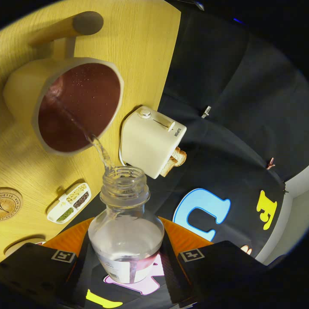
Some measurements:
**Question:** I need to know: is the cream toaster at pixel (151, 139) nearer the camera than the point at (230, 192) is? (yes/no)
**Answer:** yes

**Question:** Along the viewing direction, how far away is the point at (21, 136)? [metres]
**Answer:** In this image, the depth of the point at (21, 136) is roughly 0.116 metres.

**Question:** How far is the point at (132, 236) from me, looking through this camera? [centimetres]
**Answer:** The camera is separated from the point at (132, 236) by 8.6 centimetres.

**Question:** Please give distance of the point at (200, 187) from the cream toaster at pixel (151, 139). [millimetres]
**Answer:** The cream toaster at pixel (151, 139) lies at a distance from the point at (200, 187) of about 482 millimetres.

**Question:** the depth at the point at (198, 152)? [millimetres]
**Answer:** In this image, the depth of the point at (198, 152) is roughly 820 millimetres.

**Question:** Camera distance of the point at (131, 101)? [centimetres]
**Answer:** From where the picture was taken, the point at (131, 101) is about 35.6 centimetres away.

